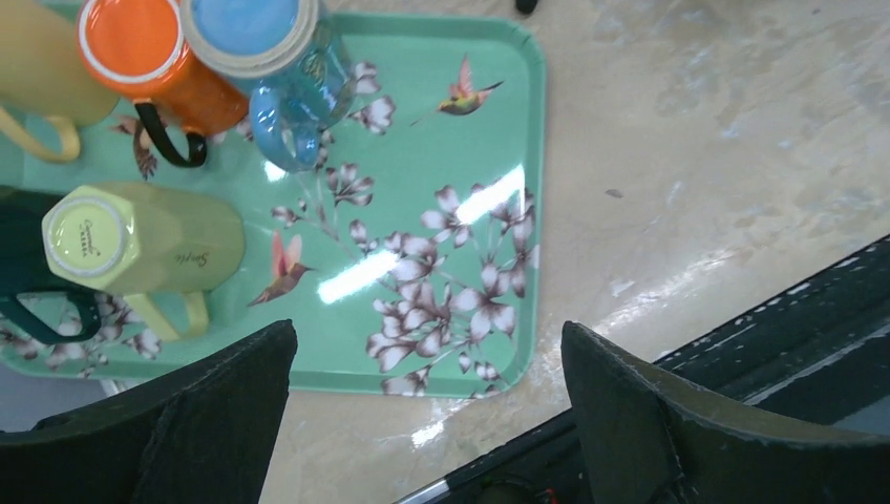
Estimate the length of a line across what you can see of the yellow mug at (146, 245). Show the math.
Actual span ≈ 11.7 cm
Endpoints: (60, 201), (220, 284)
Span in the image = √((220 - 60)² + (284 - 201)²) = 180 px
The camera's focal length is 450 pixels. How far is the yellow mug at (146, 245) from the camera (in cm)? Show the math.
Depth = focal length × actual span / span in the image = 450 × 11.7 / 180 = 29.2 cm
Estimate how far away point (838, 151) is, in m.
0.376
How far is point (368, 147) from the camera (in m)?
0.374
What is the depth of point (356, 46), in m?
0.376
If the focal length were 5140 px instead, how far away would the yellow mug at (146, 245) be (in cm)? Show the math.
Depth = focal length × actual span / span in the image = 5140 × 11.7 / 180 = 334.1 cm
